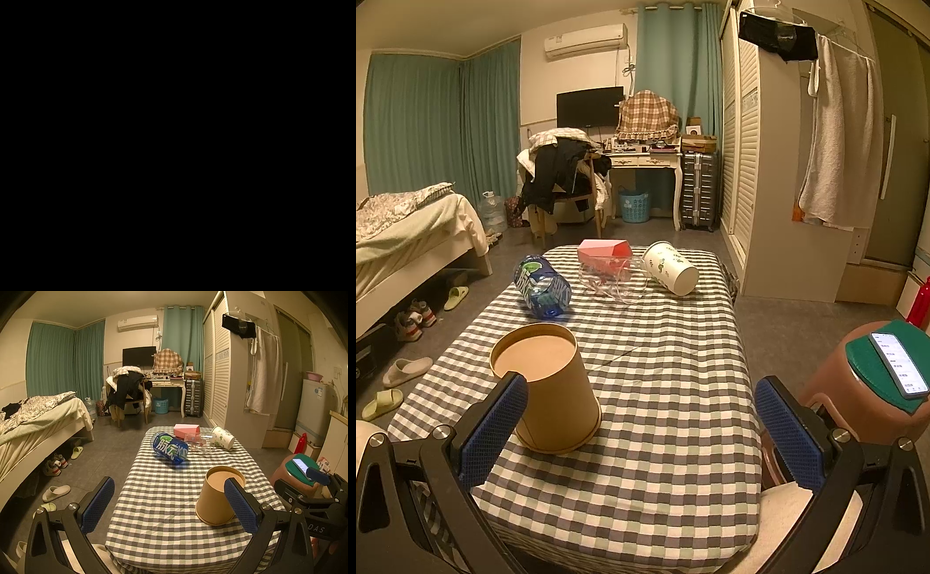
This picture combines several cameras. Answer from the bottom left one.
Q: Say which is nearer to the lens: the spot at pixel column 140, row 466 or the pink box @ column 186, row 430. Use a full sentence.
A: Of the spot at pixel column 140, row 466 and the pink box @ column 186, row 430, the one in front from the camera's view is the spot at pixel column 140, row 466.
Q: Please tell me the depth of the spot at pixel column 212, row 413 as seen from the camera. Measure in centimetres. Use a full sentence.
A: The camera is separated from the spot at pixel column 212, row 413 by 204.9 cm.
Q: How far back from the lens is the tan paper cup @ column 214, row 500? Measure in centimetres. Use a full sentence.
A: The tan paper cup @ column 214, row 500 sits 19.2 cm from the camera.
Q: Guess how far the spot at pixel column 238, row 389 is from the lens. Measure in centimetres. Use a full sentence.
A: Measured from the camera, the spot at pixel column 238, row 389 is 117.9 cm away.
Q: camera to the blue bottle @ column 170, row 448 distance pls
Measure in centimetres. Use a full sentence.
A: The blue bottle @ column 170, row 448 is at a depth of 37.2 cm.
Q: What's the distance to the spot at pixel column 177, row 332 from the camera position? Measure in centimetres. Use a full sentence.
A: From the viewpoint of this photo, the spot at pixel column 177, row 332 is 212.1 cm away.
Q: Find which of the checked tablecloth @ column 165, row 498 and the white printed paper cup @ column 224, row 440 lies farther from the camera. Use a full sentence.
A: Ranking the checked tablecloth @ column 165, row 498 and the white printed paper cup @ column 224, row 440 by depth, the farther comes out as the white printed paper cup.
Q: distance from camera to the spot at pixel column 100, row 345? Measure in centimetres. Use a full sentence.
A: The spot at pixel column 100, row 345 appears at a camera distance of 232.5 cm.
